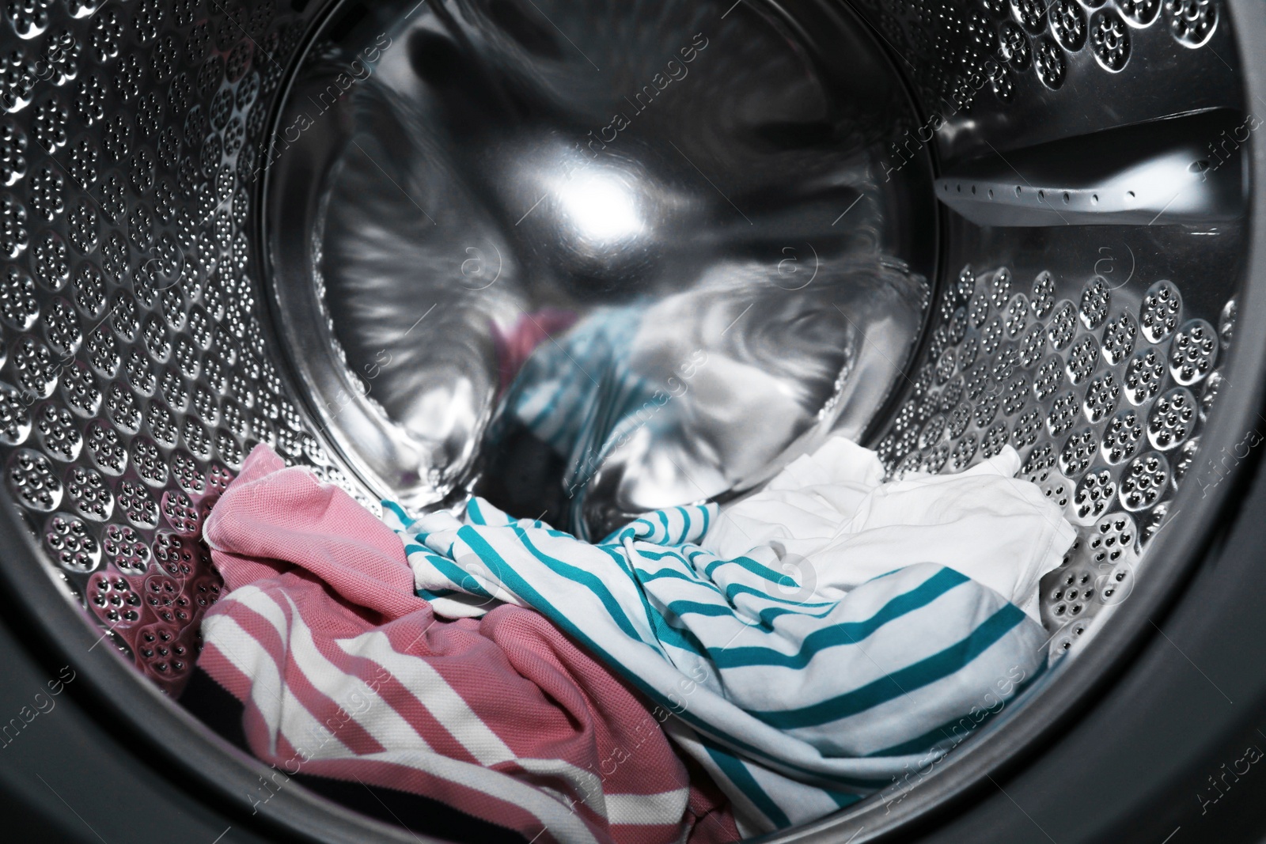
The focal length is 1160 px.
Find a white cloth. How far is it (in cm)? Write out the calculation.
Position in the image: (896, 524)
Edge pixels: (722, 514), (1074, 531)
Apparent size = √((1074 - 722)² + (531 - 514)²) = 352 px
Actual size ≈ 14.3 cm
Depth = focal length × actual size / apparent size = 1160 × 14.3 / 352 = 47.1 cm
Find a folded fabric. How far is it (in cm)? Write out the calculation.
Position in the image: (769, 633)
Edge pixels: (415, 577), (1037, 673)
Apparent size = √((1037 - 415)² + (673 - 577)²) = 629 px
Actual size ≈ 21.5 cm
Depth = focal length × actual size / apparent size = 1160 × 21.5 / 629 = 39.7 cm
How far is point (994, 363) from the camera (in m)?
0.515
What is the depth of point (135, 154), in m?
0.450
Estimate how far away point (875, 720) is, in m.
0.373
